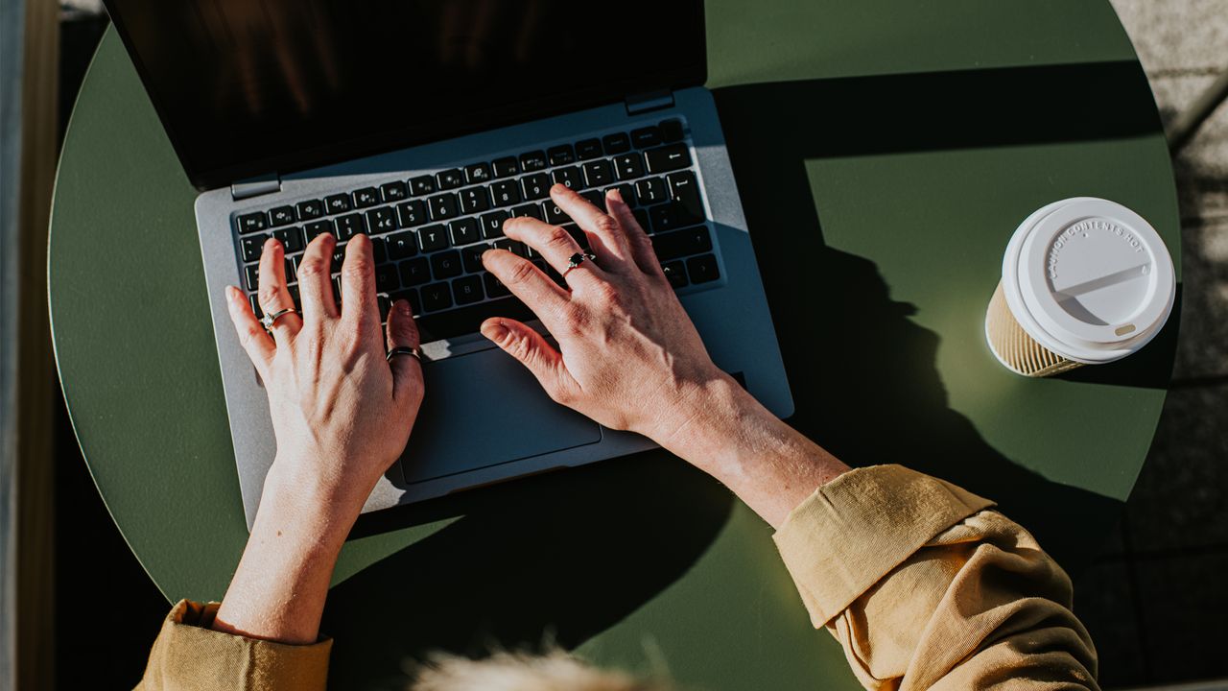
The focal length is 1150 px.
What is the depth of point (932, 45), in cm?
71.4
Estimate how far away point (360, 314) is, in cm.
65.0
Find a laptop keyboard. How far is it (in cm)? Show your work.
Pixel: (474, 219)
Endpoints: (242, 263), (698, 193)
Apparent size = √((698 − 242)² + (263 − 193)²) = 461 px
True size ≈ 27.3 cm
Distance from the camera = focal length × true size ÷ apparent size = 1150 × 27.3 ÷ 461 = 68.1 cm
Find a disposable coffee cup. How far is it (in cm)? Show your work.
Pixel: (1078, 288)
Endpoints: (990, 349), (1157, 234)
Apparent size = √((1157 − 990)² + (349 − 234)²) = 203 px
True size ≈ 10.3 cm
Distance from the camera = focal length × true size ÷ apparent size = 1150 × 10.3 ÷ 203 = 58.3 cm
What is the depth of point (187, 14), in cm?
59.9
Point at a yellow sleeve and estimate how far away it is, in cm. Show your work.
Pixel: (933, 586)
Endpoints: (791, 515), (1093, 668)
Apparent size = √((1093 − 791)² + (668 − 515)²) = 339 px
True size ≈ 17.7 cm
Distance from the camera = focal length × true size ÷ apparent size = 1150 × 17.7 ÷ 339 = 60.0 cm
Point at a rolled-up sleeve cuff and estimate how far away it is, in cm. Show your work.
Pixel: (866, 532)
Endpoints: (792, 573), (952, 485)
Apparent size = √((952 − 792)² + (573 − 485)²) = 183 px
True size ≈ 9.6 cm
Distance from the camera = focal length × true size ÷ apparent size = 1150 × 9.6 ÷ 183 = 60.3 cm
